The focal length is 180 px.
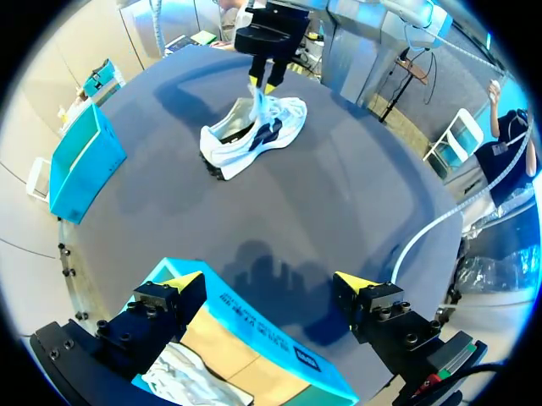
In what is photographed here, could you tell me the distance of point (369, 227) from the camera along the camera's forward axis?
1.169ft

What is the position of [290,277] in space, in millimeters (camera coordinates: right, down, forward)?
(39, 134, 323)

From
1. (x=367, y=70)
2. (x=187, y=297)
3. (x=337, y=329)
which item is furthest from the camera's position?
(x=367, y=70)

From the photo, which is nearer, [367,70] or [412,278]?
[412,278]

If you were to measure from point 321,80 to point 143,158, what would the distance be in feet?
3.20

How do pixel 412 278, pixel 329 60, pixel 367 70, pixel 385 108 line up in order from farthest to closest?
pixel 385 108 > pixel 329 60 > pixel 367 70 > pixel 412 278

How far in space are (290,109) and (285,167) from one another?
151 mm

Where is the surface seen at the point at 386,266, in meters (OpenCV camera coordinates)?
(0.266, 0.134, 0.328)

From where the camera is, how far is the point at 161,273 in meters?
0.19

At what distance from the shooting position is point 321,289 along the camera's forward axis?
315mm

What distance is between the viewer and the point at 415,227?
1.169 feet

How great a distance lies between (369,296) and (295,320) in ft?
0.95

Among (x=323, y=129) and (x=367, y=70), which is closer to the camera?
(x=323, y=129)

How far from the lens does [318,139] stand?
1.394 feet

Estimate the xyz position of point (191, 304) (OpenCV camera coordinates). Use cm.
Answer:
(-4.5, 5.6, 8.5)

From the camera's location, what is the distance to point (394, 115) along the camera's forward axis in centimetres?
159.1

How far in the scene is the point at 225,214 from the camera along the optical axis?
1.178ft

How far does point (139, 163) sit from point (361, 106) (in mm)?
1083

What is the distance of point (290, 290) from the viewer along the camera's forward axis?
1.031 ft

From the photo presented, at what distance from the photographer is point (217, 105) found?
0.46 metres

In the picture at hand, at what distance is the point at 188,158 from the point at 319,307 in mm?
447

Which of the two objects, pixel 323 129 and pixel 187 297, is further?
pixel 323 129

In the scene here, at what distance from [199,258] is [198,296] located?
258 mm
